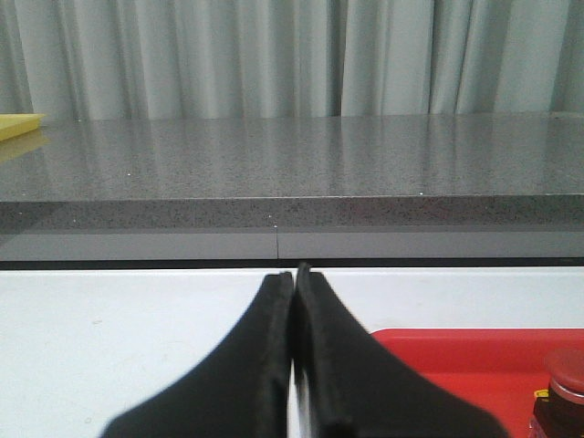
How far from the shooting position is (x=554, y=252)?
0.56 meters

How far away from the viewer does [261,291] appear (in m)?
0.11

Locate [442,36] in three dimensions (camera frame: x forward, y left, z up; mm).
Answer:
(1078, -357, 389)

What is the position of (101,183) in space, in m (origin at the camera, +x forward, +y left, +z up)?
(0.628, 0.267, 0.021)

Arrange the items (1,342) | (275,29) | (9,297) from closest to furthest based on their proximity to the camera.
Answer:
(1,342) < (9,297) < (275,29)

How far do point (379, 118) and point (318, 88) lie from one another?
17.3cm

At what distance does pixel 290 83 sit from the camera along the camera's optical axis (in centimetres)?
114.7

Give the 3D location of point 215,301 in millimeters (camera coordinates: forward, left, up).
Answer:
(509, 87, -117)

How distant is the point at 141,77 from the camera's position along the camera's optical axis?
114.1 cm

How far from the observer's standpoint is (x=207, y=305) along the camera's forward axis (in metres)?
0.50

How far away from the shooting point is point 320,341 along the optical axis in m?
0.08

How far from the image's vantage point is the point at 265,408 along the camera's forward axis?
0.06 metres

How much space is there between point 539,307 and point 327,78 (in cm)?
78.1

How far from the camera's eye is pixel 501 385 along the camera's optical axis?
0.37 metres

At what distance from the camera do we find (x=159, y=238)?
0.58 m

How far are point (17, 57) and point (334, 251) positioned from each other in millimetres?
1045

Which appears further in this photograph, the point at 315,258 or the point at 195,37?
the point at 195,37

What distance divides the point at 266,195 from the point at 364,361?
1.580 feet

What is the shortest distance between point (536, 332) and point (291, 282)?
351mm

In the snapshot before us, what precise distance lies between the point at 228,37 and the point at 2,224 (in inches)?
28.39

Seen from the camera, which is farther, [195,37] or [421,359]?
[195,37]

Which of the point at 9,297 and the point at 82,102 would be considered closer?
the point at 9,297

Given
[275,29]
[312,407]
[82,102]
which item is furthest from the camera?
[82,102]
